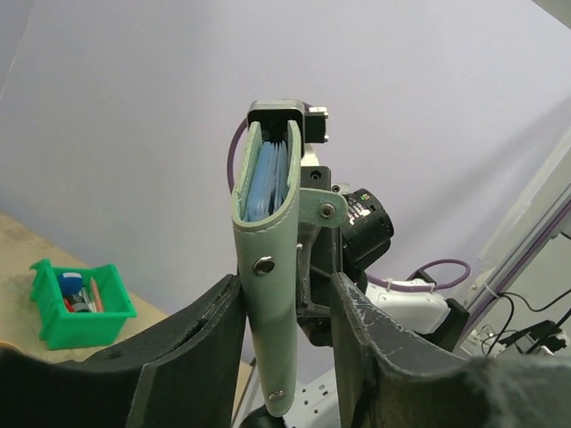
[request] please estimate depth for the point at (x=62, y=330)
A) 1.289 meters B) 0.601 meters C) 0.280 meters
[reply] B
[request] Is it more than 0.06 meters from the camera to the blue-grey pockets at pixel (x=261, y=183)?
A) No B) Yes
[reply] B
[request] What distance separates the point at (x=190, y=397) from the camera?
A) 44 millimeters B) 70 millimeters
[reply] B
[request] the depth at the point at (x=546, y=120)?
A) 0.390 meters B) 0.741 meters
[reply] B
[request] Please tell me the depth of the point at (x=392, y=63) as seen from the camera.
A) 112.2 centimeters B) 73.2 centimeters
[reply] B
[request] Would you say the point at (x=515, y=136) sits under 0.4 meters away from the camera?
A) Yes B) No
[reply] B
